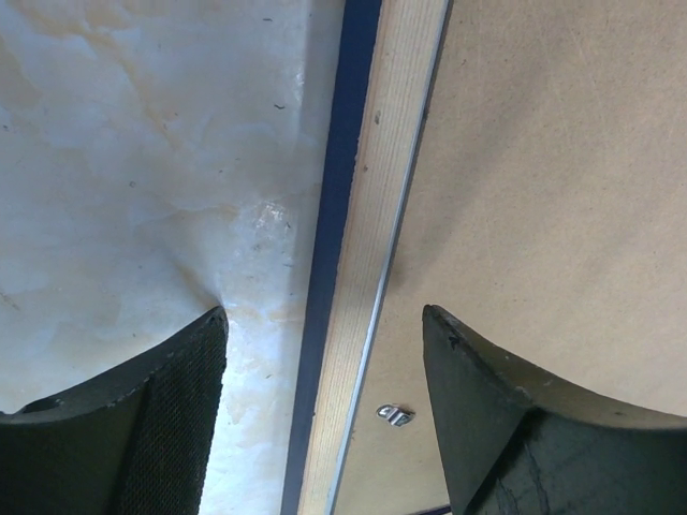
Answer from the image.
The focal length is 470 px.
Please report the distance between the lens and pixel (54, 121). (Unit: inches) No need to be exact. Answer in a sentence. I'd say 4in.
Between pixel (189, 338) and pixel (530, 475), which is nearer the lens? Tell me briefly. Should be pixel (530, 475).
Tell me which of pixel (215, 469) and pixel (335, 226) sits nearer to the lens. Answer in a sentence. The nearer one is pixel (335, 226).
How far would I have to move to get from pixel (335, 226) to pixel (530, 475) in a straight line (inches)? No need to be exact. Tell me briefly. Looks like 3in.
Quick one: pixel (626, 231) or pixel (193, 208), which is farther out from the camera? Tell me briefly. Looks like pixel (626, 231).
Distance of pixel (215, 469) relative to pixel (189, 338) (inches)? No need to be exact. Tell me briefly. About 4in apart.
